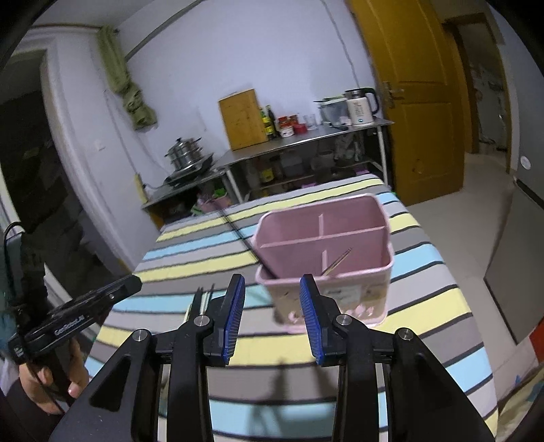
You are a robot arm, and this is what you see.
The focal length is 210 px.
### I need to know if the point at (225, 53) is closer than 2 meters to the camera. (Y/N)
Y.

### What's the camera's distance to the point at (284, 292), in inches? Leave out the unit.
9

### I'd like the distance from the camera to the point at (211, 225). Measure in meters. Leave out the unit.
0.64

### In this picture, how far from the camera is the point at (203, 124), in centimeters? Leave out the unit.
153

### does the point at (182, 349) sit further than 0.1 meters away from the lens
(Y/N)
N.

